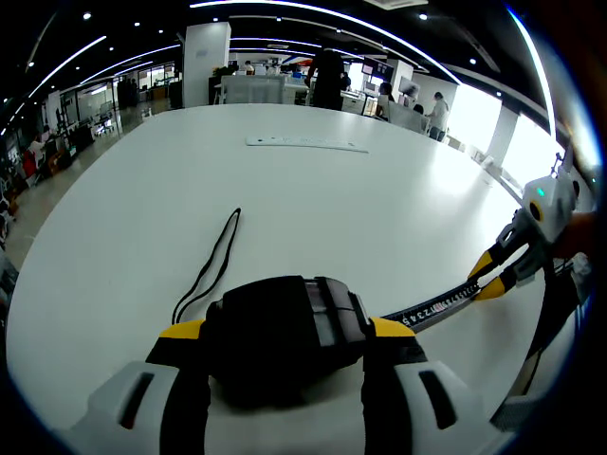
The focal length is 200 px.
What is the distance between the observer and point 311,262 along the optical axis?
0.625ft

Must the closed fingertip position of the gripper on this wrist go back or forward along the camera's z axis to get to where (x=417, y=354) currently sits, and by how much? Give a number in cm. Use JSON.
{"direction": "back", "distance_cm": 5.2}

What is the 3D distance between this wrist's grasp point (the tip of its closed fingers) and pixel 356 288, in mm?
79

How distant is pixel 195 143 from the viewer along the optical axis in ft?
1.223

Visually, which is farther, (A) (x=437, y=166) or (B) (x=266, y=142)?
(A) (x=437, y=166)

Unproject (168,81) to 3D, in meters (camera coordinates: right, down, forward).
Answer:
(-3.458, -4.062, 3.449)

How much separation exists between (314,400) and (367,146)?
55.8cm

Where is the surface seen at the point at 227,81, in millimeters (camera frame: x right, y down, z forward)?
(-534, -1167, 1178)

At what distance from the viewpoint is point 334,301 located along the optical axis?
7.4cm

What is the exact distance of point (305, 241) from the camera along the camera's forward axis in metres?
0.210

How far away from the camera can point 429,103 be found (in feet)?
12.583

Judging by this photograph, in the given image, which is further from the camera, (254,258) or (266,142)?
(266,142)

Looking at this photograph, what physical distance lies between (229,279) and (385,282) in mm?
149

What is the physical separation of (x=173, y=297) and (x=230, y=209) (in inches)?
4.84

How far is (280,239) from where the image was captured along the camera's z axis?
20.7cm

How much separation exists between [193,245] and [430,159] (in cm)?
76.5

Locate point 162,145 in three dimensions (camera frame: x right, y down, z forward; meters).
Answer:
(-0.314, -0.203, 0.366)

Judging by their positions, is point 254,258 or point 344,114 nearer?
point 254,258

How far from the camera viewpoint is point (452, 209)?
1.076 feet

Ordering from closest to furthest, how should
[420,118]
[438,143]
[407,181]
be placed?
[407,181]
[438,143]
[420,118]

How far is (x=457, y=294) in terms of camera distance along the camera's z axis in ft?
0.550

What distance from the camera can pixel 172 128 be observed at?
0.465m

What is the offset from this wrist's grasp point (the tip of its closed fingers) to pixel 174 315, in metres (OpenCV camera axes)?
(-0.098, 0.007, 0.010)

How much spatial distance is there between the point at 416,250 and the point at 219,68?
3.785 metres

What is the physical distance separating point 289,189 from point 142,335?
0.816 ft

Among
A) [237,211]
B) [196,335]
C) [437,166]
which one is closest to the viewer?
[196,335]

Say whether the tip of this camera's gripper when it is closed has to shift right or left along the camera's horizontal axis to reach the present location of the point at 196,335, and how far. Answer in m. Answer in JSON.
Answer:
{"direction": "left", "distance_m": 0.053}
